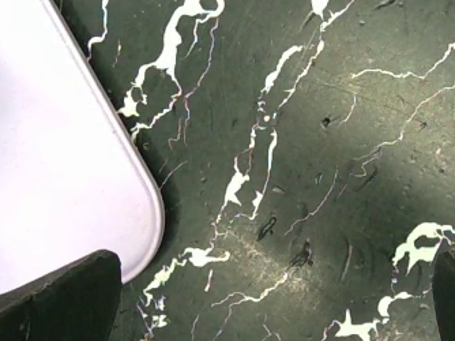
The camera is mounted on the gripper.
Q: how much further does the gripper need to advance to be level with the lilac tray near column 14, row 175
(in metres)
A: 0.10
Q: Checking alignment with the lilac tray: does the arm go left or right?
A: left
